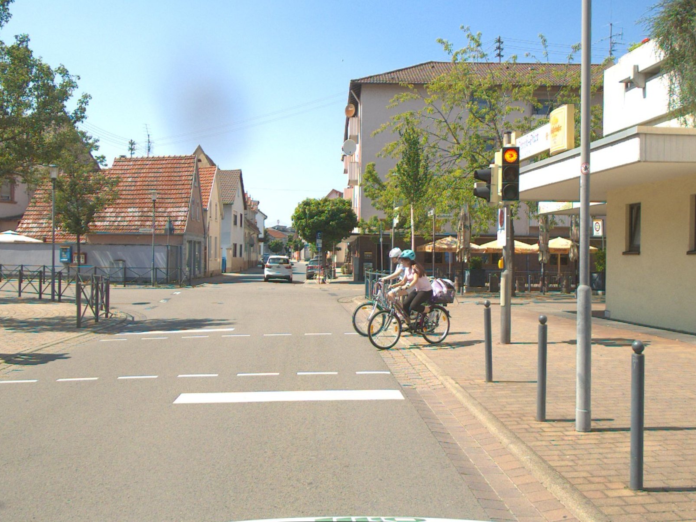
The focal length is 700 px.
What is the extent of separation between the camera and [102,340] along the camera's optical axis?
12.8 metres

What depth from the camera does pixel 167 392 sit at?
7729mm

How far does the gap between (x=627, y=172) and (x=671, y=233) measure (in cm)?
174

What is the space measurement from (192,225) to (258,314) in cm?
2712

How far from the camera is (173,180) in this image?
4435 centimetres

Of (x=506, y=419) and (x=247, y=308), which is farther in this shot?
(x=247, y=308)

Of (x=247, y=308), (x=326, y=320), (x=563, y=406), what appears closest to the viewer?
(x=563, y=406)

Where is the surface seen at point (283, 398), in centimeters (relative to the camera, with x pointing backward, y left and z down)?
(-738, 68, 138)

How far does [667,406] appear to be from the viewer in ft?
21.7

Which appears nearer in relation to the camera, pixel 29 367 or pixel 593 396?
pixel 593 396

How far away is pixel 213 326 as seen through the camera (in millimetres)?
15270

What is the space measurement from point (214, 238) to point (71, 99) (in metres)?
36.1

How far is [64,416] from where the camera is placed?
672cm

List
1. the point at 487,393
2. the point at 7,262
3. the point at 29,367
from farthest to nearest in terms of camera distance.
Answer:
the point at 7,262, the point at 29,367, the point at 487,393

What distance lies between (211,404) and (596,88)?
4.60 metres

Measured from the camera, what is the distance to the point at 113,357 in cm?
1041

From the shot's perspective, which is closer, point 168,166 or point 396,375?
point 396,375

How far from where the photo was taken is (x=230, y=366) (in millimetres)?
9479

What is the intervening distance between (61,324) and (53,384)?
7.96 meters

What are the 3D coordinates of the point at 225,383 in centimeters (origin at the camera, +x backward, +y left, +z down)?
(-818, 142, 137)

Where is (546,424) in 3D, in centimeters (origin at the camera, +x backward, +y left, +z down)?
(-606, -170, 133)

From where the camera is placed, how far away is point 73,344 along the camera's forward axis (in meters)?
12.4

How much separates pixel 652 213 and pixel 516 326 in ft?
11.4
